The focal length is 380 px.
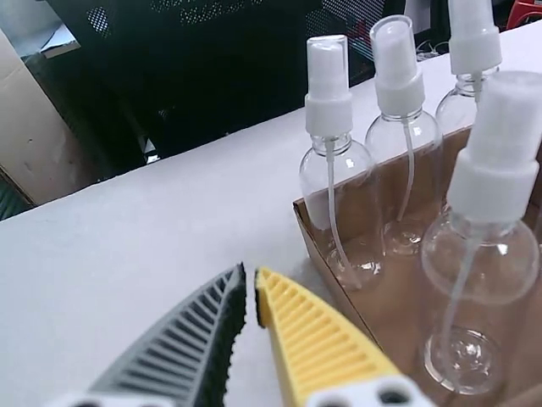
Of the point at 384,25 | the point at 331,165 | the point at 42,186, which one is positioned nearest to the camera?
the point at 384,25

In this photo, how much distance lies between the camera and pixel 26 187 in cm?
101.3

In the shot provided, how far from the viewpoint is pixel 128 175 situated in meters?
0.452

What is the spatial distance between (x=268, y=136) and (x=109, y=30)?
10.90 inches

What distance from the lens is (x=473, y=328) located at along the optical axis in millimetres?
168

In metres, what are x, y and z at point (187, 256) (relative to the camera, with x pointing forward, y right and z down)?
(0.316, -0.069, 0.043)

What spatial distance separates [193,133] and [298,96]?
7.33 inches

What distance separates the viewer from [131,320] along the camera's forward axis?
10.95 inches

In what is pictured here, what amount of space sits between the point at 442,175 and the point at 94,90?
1.579m

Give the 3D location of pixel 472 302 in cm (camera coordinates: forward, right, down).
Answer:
(14.9, 7.8, 3.8)

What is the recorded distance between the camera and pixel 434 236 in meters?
0.150

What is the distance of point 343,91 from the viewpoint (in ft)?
0.583

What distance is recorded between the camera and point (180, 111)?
0.612 meters

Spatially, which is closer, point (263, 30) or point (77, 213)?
point (77, 213)

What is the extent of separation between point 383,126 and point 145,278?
0.217m

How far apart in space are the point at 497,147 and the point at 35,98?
1.402 metres

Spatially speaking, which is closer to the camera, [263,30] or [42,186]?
[263,30]

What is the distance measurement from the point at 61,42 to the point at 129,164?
538 mm

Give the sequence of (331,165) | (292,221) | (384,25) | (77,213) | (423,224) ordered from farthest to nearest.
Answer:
(77,213), (292,221), (423,224), (331,165), (384,25)

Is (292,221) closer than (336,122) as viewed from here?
No

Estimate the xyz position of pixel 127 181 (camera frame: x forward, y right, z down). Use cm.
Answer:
(44.0, -16.5, -2.5)

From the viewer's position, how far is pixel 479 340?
17.8 centimetres

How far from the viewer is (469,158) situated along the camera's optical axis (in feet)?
0.405
